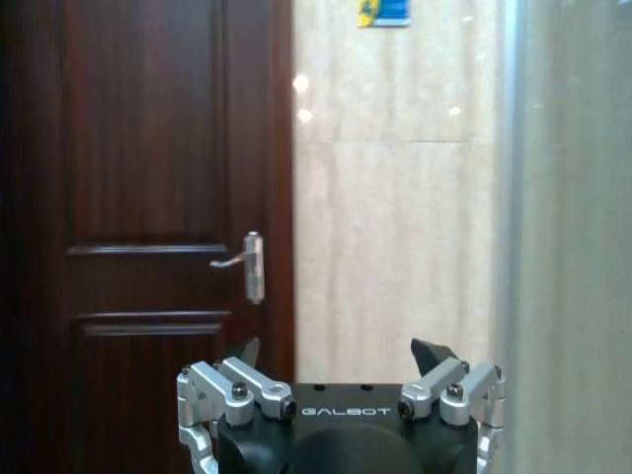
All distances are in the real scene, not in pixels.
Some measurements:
Length of the straight line joining the point at (x=549, y=180) and the point at (x=580, y=358)? Round it. Reply in plain English.
Answer:
Roughly 13 in.
What's the camera's distance to the point at (x=387, y=70)? Round it. Reply in plain English.
Answer:
I'd say 30 in.
Estimate the distance from the camera to the point at (x=287, y=229). Round it. Reply in plain English.
Answer:
That's 30 in.
Does the gap between the lens and the point at (x=580, y=358) exceed 18 in? Return a boolean.
Answer:
True
